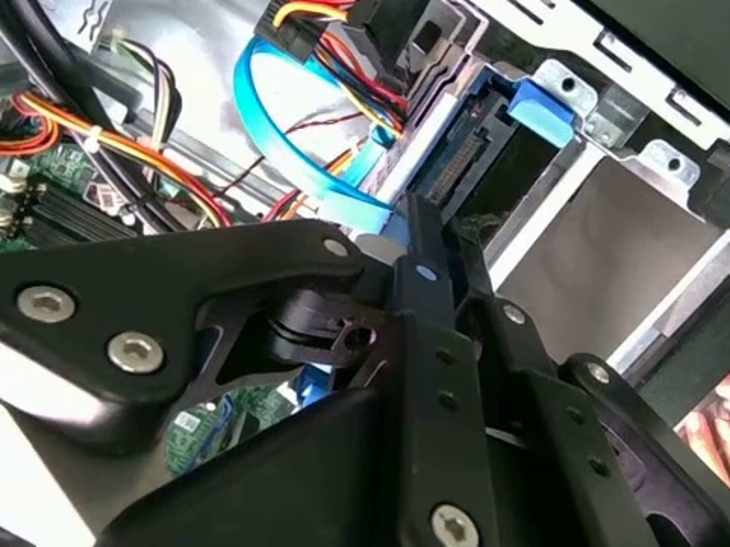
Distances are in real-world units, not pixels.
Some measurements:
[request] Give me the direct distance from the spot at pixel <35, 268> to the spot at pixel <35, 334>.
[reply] 0.012 m
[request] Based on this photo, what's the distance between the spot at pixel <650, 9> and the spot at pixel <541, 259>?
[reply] 0.181 m
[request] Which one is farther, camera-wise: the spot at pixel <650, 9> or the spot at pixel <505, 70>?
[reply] The spot at pixel <505, 70>
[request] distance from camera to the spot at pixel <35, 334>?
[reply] 0.068 m
